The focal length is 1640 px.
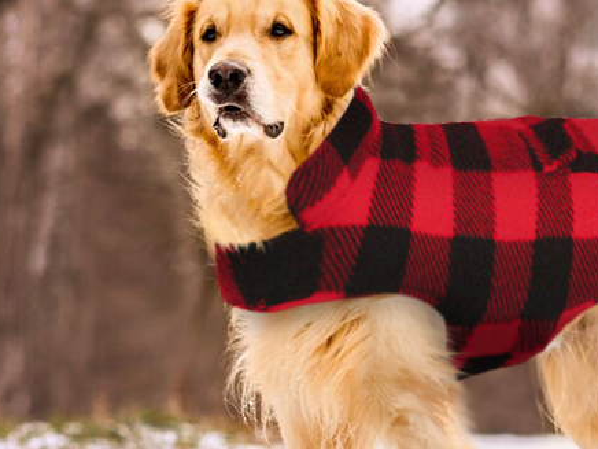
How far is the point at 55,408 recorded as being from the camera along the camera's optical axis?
68.2ft

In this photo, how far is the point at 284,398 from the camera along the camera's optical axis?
196 inches

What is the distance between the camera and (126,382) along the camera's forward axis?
98.9 ft

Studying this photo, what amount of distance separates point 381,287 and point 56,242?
1260cm

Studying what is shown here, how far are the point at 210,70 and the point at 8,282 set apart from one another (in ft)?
30.6

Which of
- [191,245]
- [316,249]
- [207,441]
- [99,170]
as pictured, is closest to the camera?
[316,249]

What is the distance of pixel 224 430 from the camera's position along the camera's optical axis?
10.9 m

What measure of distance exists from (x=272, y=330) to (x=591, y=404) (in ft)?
4.90

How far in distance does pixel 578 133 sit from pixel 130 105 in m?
13.0

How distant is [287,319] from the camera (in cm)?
487

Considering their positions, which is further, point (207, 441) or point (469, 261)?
point (207, 441)

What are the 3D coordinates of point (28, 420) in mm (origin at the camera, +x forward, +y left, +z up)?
(11805, 1943, -1411)

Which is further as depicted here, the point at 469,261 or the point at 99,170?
the point at 99,170

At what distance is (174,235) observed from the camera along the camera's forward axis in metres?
18.9

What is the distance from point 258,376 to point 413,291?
550mm

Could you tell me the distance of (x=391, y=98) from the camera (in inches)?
665

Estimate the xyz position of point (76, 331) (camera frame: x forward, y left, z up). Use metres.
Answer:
(28.40, 3.84, -1.85)

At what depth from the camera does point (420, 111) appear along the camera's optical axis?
681 inches

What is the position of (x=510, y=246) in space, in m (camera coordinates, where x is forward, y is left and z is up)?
(5.09, -0.66, -0.07)

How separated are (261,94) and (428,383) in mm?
993

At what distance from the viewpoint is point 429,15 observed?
16.6 m

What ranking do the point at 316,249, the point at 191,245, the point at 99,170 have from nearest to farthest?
the point at 316,249, the point at 191,245, the point at 99,170
